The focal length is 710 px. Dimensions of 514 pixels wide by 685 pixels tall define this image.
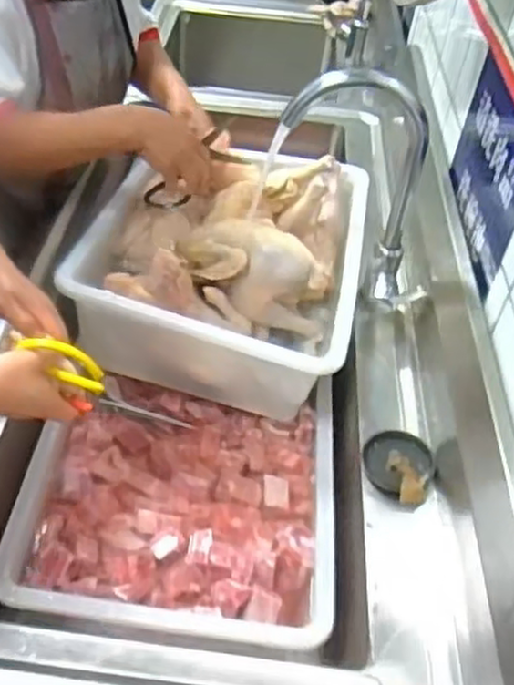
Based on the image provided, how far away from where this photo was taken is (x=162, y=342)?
0.90 meters

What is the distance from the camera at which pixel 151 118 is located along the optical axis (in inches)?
36.12

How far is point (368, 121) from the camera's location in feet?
4.23

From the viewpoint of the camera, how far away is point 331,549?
80.7 centimetres

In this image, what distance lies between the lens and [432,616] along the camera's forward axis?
2.236ft

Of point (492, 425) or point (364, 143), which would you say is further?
point (364, 143)

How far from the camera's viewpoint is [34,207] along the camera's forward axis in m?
1.10

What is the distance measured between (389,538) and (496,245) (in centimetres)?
33.4

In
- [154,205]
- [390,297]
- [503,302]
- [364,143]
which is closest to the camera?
[503,302]

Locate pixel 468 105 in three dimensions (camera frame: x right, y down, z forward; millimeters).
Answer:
(276, -311, 951)

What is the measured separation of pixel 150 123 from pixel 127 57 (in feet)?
0.77

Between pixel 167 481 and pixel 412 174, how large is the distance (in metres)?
0.48

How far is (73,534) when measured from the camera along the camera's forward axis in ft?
2.72

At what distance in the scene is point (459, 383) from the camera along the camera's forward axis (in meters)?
0.74

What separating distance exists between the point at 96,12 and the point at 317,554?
0.78 m

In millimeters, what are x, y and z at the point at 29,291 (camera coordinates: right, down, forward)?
(-247, -55, 761)

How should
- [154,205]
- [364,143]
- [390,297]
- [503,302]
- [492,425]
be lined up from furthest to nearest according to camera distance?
[364,143]
[154,205]
[390,297]
[503,302]
[492,425]

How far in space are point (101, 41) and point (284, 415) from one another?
0.59 meters

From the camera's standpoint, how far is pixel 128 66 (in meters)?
1.10

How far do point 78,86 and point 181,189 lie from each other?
0.21 meters

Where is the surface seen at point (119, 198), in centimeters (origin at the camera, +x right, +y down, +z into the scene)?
(-19.7, -20.7, 101.2)

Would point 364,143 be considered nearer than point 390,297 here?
No
